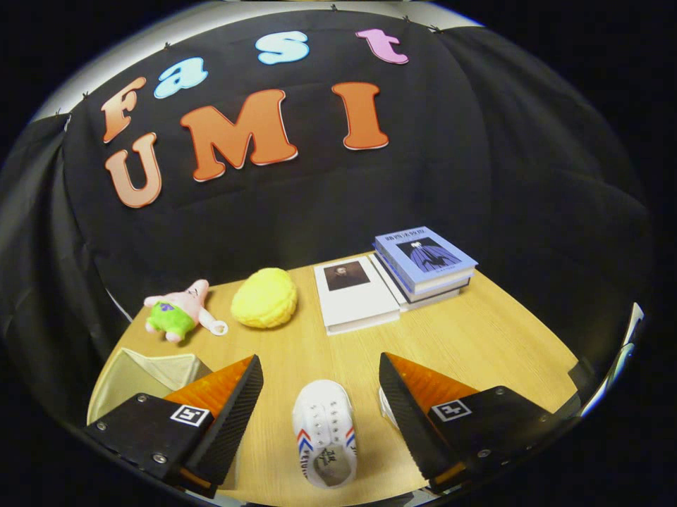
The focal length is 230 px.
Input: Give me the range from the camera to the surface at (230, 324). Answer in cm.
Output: 50.6
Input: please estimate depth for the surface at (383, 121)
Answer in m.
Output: 0.654
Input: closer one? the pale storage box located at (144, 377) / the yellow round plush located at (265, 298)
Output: pale storage box
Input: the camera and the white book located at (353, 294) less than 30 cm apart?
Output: no
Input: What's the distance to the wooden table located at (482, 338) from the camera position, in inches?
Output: 13.4
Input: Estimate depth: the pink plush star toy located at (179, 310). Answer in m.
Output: 0.447
